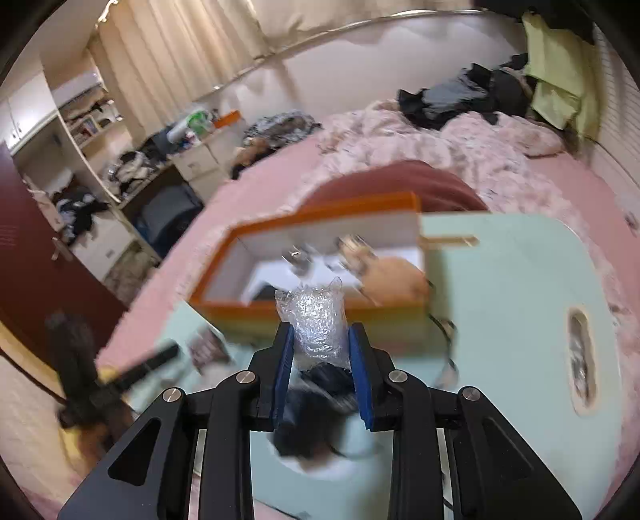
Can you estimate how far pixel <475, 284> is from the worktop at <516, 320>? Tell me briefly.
Approximately 2.2 inches.

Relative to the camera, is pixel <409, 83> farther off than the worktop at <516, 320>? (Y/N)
Y

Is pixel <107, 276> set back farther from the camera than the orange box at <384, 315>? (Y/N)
Y

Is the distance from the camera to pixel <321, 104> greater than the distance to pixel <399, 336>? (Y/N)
Y

